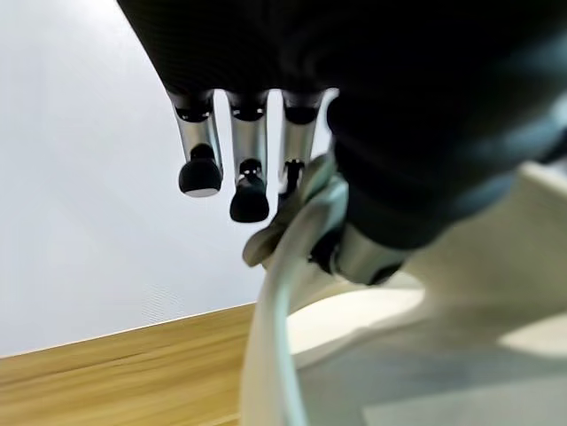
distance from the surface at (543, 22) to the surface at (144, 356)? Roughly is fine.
The estimated distance from the surface at (144, 356) to the surface at (543, 22) is 16 cm.

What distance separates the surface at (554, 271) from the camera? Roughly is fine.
The distance from the camera to the surface at (554, 271) is 11 cm.

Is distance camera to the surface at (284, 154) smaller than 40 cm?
yes

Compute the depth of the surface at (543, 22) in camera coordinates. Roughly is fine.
The distance between the camera and the surface at (543, 22) comes out to 4 cm.

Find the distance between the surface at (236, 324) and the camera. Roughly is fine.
The estimated depth of the surface at (236, 324) from the camera is 14 cm.

